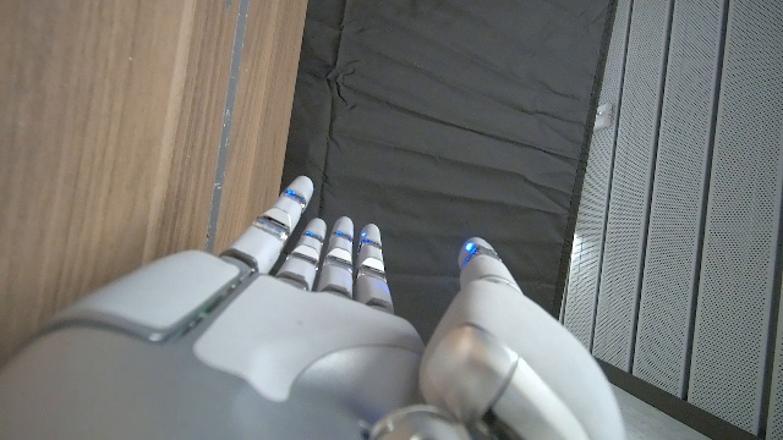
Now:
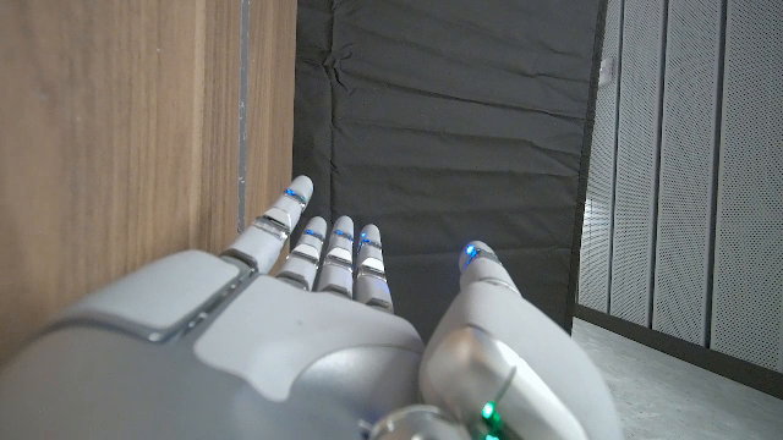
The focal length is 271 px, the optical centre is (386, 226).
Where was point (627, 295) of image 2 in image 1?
[609, 336]
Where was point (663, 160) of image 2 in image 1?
[654, 208]
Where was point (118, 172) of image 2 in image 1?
[64, 177]
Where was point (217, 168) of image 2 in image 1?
[188, 173]
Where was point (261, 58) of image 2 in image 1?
[256, 68]
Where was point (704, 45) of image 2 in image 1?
[698, 103]
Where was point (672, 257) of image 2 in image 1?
[656, 301]
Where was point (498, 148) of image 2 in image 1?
[491, 178]
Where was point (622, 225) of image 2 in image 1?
[610, 266]
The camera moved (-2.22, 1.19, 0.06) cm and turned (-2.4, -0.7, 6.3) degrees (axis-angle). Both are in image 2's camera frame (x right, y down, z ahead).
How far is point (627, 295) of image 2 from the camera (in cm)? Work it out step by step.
Same point in image 1: (609, 336)
Lens distortion: small, but non-square pixels can throw off triangulation
Estimated depth: about 132.5 cm
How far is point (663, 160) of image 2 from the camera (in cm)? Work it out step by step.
Same point in image 1: (654, 208)
Lens distortion: small
Without the rotation = (654, 208) rotated by (2.4, 0.7, -6.3) degrees = (658, 166)
Parallax in y = 166 - 160 = 6 px, too small to triangulate
Estimated depth: about 121.5 cm
